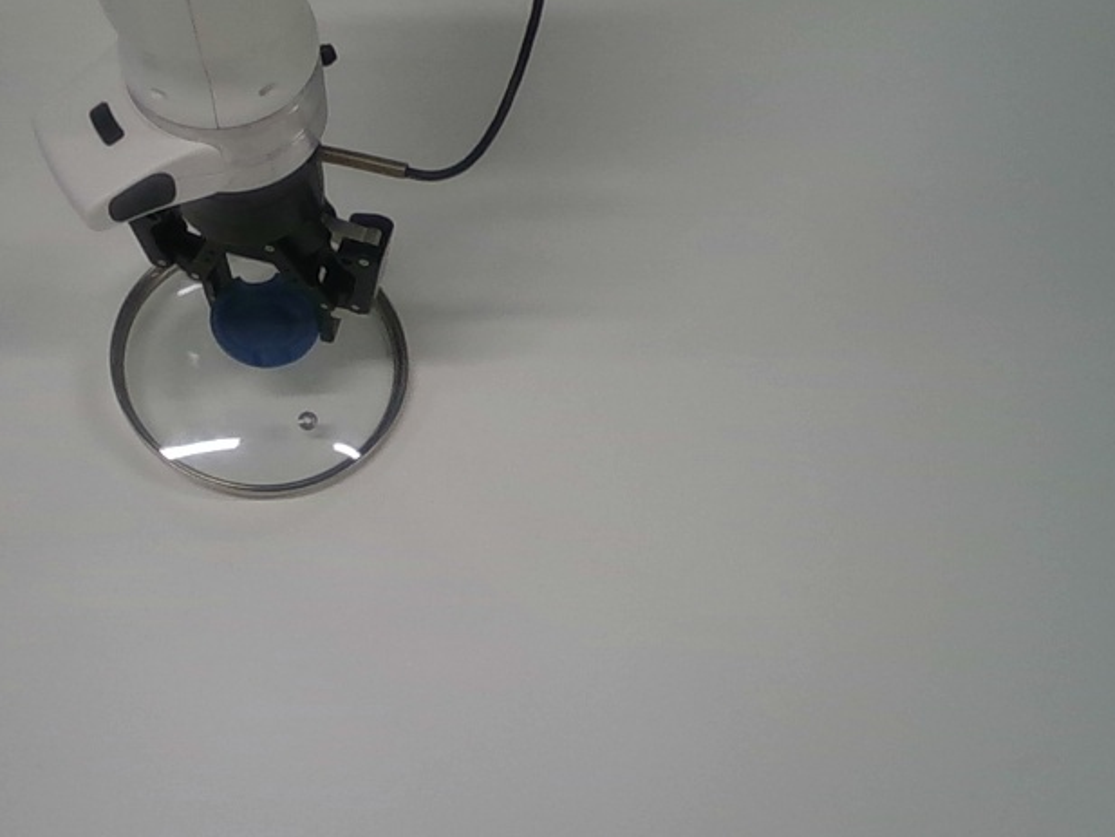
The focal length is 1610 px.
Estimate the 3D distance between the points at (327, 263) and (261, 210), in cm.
11.0
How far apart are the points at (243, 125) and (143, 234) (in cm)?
17.6
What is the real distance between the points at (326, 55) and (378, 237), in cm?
10.4
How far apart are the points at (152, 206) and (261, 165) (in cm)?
5.2
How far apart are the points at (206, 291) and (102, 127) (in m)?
0.188
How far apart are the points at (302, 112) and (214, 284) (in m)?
0.198
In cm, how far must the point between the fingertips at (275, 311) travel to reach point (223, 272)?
3.8
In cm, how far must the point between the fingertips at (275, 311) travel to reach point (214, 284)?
4.2
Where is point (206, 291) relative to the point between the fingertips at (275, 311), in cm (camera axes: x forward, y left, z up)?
-2.3, 3.6, 0.8
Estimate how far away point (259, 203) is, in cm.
75.1
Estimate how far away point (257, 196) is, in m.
0.744
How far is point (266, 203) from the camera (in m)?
0.752
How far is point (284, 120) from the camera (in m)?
0.697
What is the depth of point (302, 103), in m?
0.701
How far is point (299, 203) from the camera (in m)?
0.769
